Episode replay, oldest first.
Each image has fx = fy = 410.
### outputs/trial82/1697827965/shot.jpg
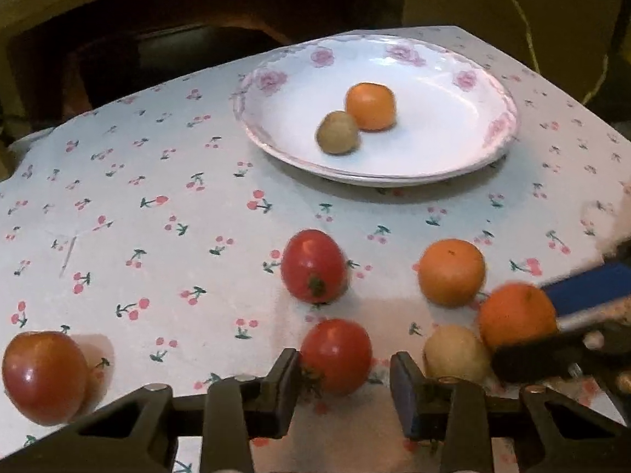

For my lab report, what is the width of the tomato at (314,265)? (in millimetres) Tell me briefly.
Approximately 26 mm.
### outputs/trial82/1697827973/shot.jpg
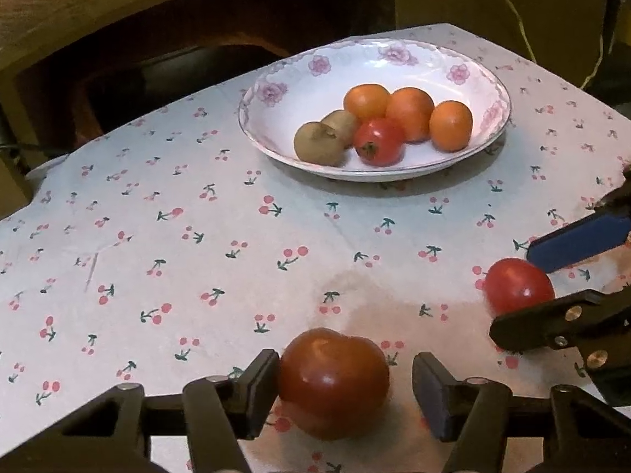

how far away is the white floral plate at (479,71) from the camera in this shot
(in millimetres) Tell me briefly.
Approximately 237 mm.
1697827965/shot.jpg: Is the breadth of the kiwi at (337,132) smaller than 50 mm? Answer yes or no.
Yes.
